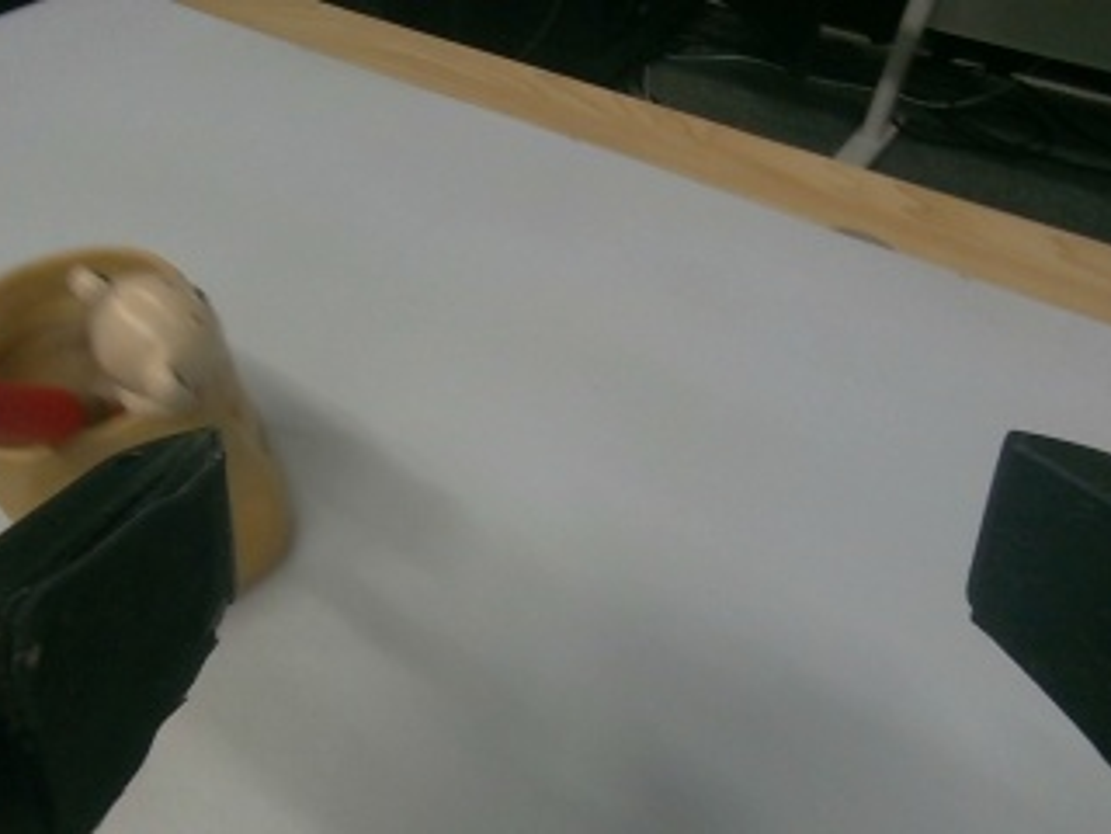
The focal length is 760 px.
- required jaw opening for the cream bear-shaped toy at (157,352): 0.026 meters.
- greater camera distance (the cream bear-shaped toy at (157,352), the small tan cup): The small tan cup.
